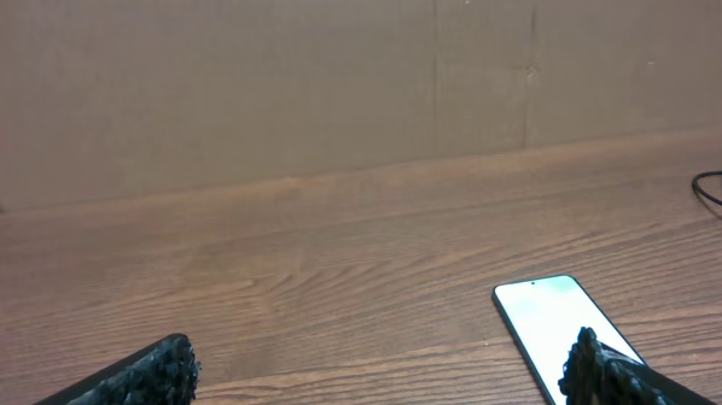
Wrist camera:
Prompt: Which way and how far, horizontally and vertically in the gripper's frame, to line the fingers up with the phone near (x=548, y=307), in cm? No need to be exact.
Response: 13 centimetres to the right, 13 centimetres down

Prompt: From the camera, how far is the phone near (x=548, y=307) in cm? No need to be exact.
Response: 32 centimetres

